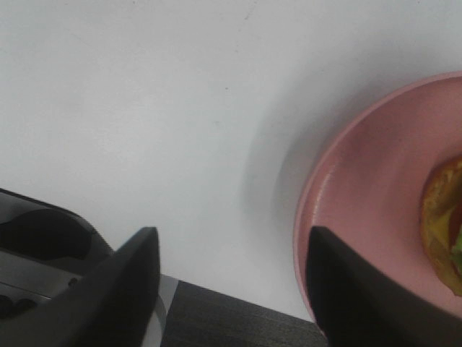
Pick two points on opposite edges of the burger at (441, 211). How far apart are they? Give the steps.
True size ~ 7.9 cm
Opposite edges: (441, 165), (441, 280)
Size in pixels = 280 - 165 = 115 px
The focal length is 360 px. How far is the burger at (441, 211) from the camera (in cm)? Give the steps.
Depth = focal length * true size / size in pixels = 360 * 7.9 / 115 = 24.7 cm
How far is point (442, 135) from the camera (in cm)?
24.9
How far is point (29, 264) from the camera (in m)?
0.480
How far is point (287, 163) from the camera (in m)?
0.256
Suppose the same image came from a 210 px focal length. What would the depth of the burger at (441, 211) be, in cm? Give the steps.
Depth = focal length * true size / size in pixels = 210 * 7.9 / 115 = 14.4 cm
